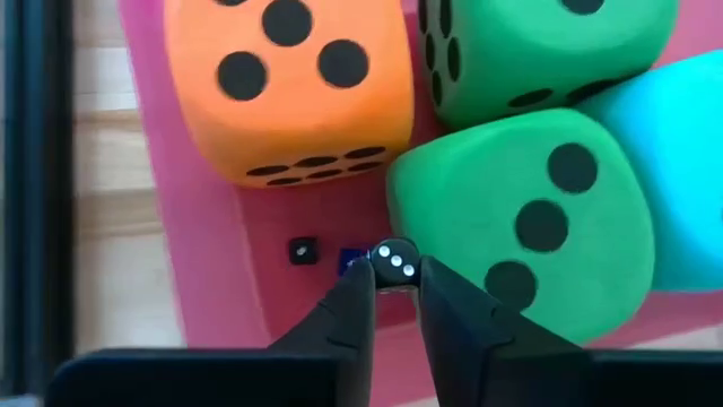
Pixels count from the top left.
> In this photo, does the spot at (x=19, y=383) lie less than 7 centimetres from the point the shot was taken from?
nope
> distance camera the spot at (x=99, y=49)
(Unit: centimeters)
19.9 centimetres
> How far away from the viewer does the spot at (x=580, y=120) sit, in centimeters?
12.1 centimetres
